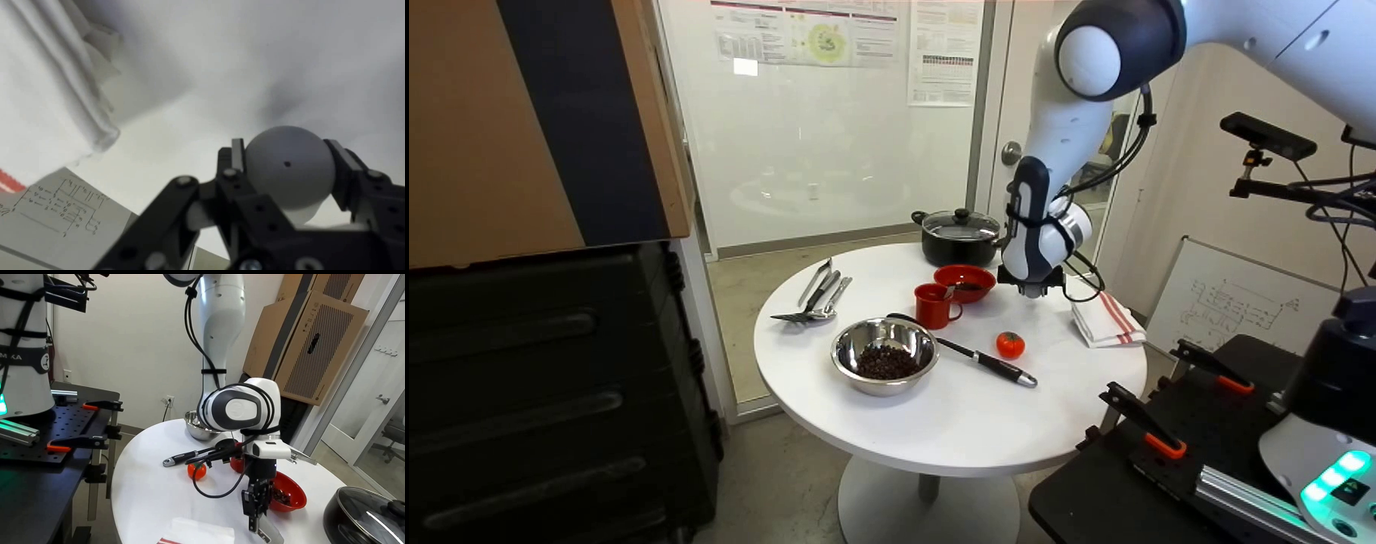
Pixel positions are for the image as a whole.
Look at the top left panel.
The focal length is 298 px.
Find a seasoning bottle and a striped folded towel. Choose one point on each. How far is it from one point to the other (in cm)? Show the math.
Seasoning bottle: pixel (290, 171), depth ~ 15.4 cm
Striped folded towel: pixel (28, 91), depth ~ 13.5 cm
Offset across the image ~ 12.8 cm
Depth offset = 15.4 - 13.5 = 1.9 cm
Distance = sqrt(offset across the image**2 + depth offset**2) = sqrt(12.8**2 + 1.9**2) = 12.9 cm
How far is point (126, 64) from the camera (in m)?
0.182
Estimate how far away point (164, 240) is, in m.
0.088
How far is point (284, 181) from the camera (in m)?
0.152
